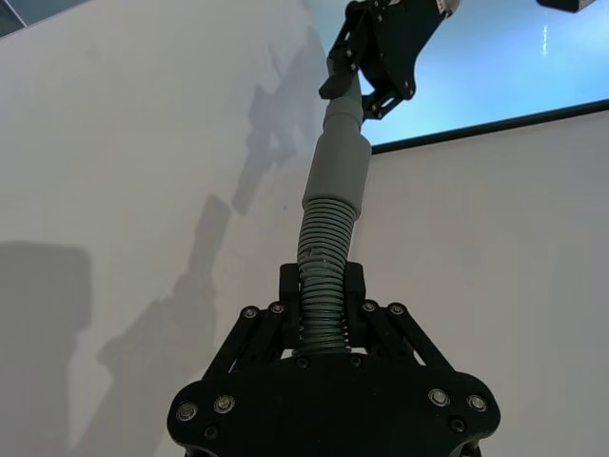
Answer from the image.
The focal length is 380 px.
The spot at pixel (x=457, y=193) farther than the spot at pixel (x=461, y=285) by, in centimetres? 12.9 centimeters
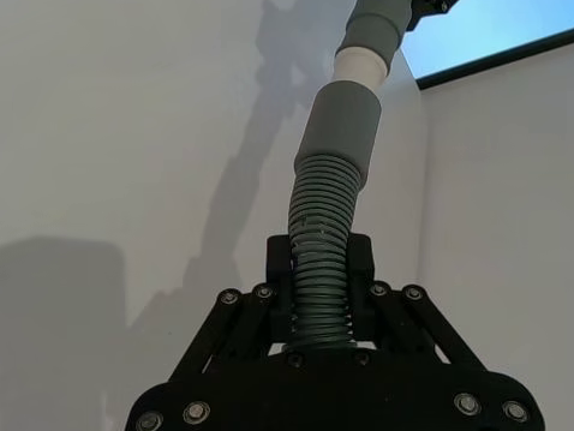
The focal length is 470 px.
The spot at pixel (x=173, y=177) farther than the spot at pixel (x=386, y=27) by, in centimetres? 5.3 centimeters
